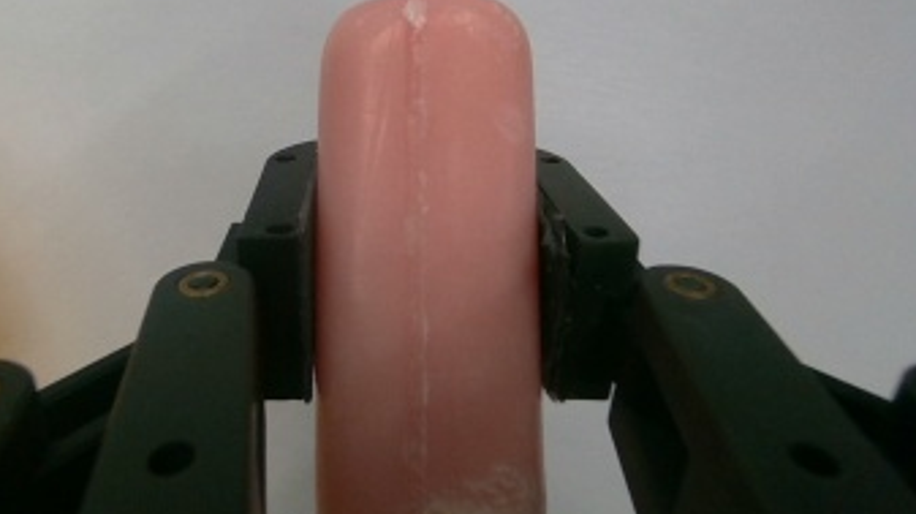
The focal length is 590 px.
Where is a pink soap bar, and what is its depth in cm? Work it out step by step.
Location: (428, 227)
Opposite edges: (320, 265), (537, 261)
Apparent size = √((537 - 320)² + (265 - 261)²) = 217 px
Real size ≈ 3.0 cm
Distance = focal length · real size / apparent size = 590 · 3.0 / 217 = 8.2 cm
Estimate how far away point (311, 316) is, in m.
0.084
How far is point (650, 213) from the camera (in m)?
0.183
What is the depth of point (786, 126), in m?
0.192
